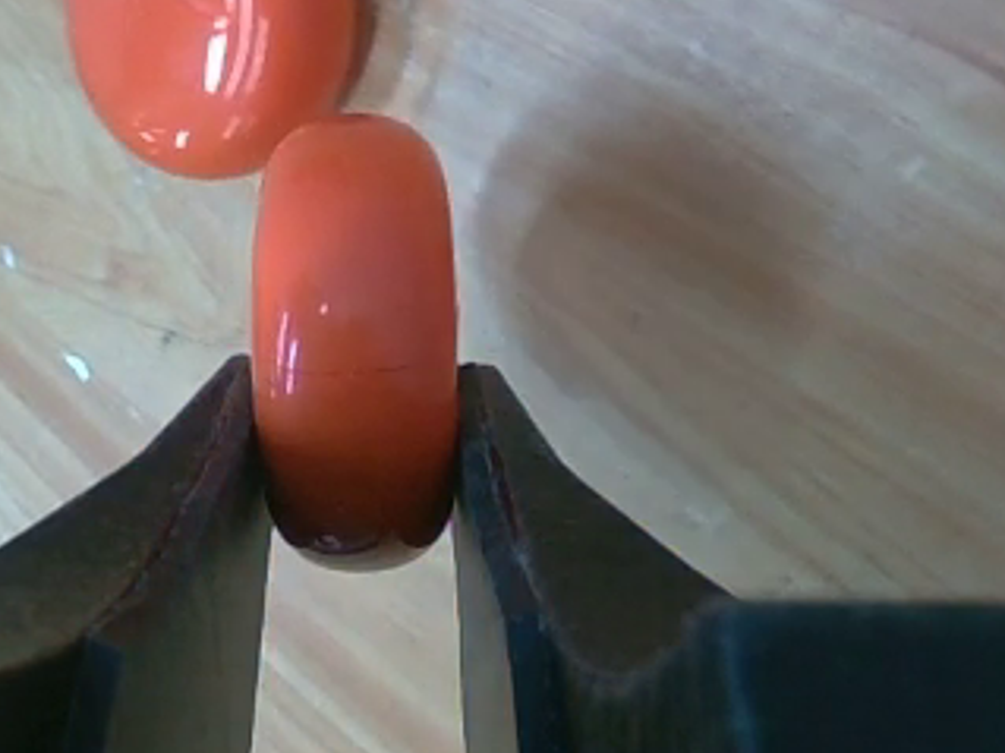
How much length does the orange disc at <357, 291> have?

around 4.5 cm

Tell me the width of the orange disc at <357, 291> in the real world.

around 1.9 cm

